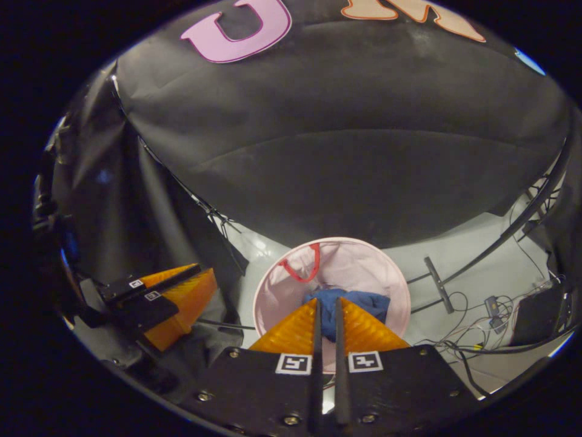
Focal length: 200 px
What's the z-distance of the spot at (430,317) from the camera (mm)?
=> Approximately 605 mm.
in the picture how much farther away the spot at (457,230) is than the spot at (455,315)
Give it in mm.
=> It's 240 mm farther away.
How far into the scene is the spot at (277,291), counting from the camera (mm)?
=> Roughly 554 mm from the viewpoint.
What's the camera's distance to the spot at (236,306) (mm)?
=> It's 1016 mm away.
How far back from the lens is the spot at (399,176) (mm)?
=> About 483 mm.
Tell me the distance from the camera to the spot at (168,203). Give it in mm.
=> I'd say 662 mm.
